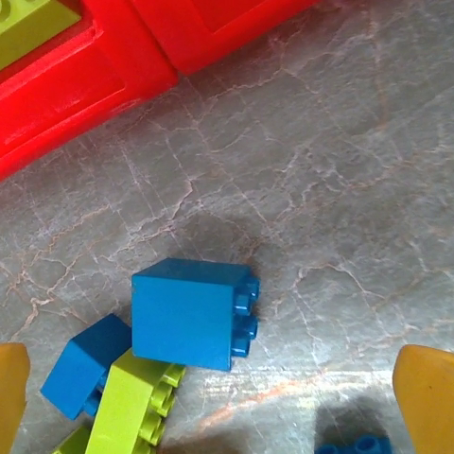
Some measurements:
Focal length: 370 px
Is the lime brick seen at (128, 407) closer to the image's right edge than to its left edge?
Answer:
no
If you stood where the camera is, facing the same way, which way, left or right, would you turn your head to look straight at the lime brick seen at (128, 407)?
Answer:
left
